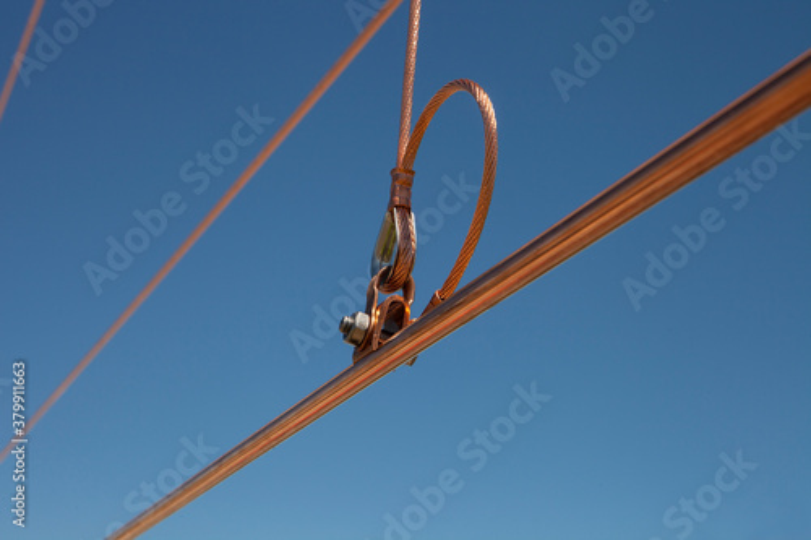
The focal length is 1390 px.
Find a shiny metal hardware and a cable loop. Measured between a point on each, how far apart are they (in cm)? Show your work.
Shiny metal hardware: at (378, 318), depth ≈ 60.2 cm
Cable loop: at (406, 187), depth ≈ 64.7 cm
Offset in the image plane ≈ 6.1 cm
Depth offset = 64.7 - 60.2 = 4.5 cm
Total distance = √(offset in the image plane² + depth offset²) = √(6.1² + 4.5²) = 7.6 cm
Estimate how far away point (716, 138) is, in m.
0.423
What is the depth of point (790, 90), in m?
0.401
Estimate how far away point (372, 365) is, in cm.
58.3
